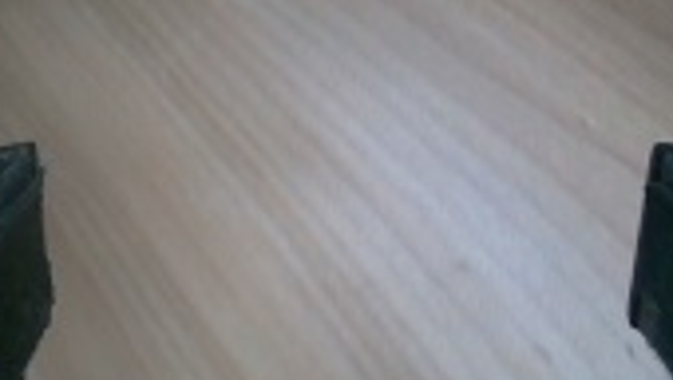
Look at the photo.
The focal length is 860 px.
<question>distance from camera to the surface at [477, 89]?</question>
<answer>About 21.9 centimetres.</answer>
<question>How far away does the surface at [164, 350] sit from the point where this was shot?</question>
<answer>20.1 centimetres, roughly.</answer>
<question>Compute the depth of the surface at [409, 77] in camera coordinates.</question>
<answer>Approximately 22.5 centimetres.</answer>
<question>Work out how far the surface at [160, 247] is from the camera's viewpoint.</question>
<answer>That's 21.4 centimetres.</answer>
